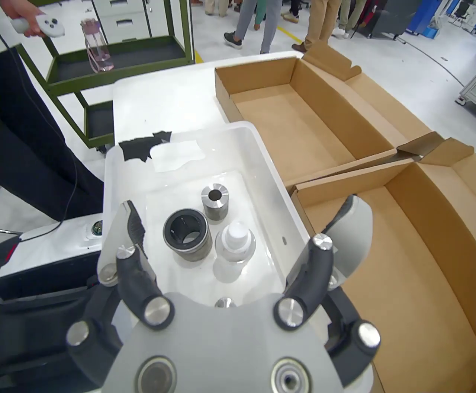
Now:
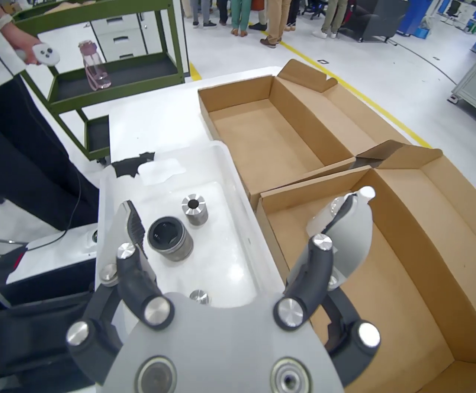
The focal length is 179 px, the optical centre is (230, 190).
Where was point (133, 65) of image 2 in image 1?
[137, 48]
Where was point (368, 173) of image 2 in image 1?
[409, 167]
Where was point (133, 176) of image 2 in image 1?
[143, 160]
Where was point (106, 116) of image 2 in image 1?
[109, 101]
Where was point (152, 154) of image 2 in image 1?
[168, 133]
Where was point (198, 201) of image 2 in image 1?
[220, 191]
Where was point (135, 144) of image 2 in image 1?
[143, 127]
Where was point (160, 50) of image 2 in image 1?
[166, 33]
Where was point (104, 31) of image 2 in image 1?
[107, 13]
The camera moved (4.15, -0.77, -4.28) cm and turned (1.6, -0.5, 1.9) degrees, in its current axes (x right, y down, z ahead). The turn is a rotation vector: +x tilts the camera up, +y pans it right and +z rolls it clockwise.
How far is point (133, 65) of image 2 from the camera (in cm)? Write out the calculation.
Same point in image 1: (137, 48)
Lens distortion: too large to triangulate
Depth ≈ 107.0 cm
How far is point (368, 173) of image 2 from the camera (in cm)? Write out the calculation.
Same point in image 1: (409, 167)
Lens distortion: too large to triangulate
Depth ≈ 30.2 cm
